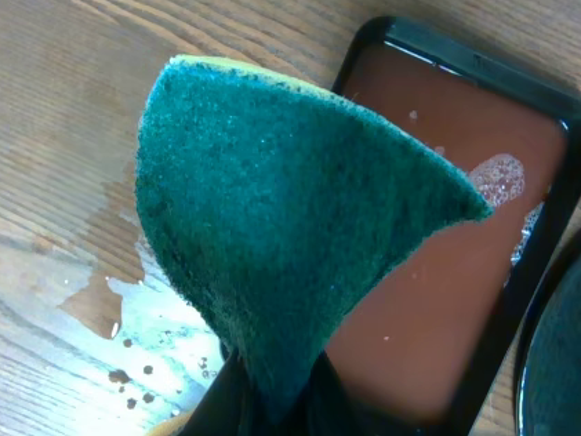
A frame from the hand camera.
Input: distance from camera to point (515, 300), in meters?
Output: Close to 0.330 meters.
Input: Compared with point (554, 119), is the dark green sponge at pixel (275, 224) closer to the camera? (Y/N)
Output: Y
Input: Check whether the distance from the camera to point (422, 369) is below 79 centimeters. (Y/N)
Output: Y
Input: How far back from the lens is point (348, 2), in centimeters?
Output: 34.2 centimeters, roughly.
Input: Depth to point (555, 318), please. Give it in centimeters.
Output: 34.8 centimeters, roughly.
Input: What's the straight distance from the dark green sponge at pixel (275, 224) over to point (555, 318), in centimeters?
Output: It's about 35.1 centimeters.
